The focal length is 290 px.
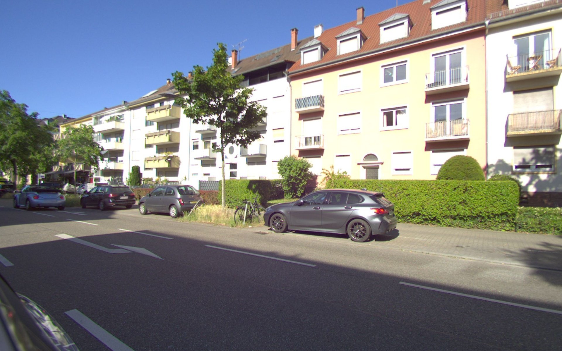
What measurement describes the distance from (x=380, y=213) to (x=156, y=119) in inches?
1234

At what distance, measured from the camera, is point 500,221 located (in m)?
10.0

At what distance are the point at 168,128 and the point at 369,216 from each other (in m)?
31.5

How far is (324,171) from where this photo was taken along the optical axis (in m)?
22.3

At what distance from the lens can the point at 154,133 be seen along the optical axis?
109 ft

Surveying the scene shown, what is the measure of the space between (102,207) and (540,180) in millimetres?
23954

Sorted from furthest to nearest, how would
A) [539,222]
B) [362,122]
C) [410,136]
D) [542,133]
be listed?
[362,122] → [410,136] → [542,133] → [539,222]

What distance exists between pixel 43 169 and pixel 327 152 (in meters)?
52.6

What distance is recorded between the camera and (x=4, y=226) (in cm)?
1010

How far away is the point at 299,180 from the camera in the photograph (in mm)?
21138

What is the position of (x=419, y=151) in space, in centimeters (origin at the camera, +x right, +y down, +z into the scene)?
(902, -139, 1852)

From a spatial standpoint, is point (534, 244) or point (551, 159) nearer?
point (534, 244)

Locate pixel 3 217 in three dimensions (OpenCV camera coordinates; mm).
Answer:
(-12033, 1837, 12865)

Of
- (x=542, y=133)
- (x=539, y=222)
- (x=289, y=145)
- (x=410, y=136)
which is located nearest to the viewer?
(x=539, y=222)

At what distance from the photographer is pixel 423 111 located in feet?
60.6

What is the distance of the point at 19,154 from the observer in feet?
98.2

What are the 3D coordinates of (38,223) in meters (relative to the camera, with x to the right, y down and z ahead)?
(-9.21, 1.82, 11.29)

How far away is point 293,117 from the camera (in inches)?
953

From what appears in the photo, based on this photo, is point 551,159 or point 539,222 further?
point 551,159

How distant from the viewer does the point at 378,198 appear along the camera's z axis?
26.8ft

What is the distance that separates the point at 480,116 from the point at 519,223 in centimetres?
900

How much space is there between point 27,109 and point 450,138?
134 feet
